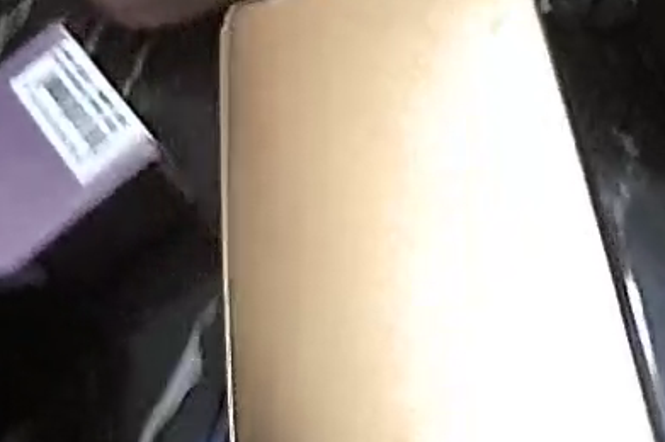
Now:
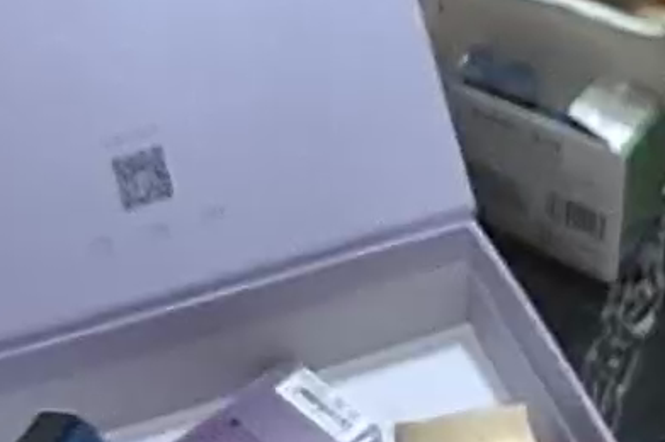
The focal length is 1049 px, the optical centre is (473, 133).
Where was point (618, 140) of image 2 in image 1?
out of view
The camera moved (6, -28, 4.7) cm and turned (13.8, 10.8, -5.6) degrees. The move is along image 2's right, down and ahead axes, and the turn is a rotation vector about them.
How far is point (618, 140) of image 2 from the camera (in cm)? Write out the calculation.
Match in image 1: out of view, so can't triangulate
Depth by eye ≈ 39.1 cm
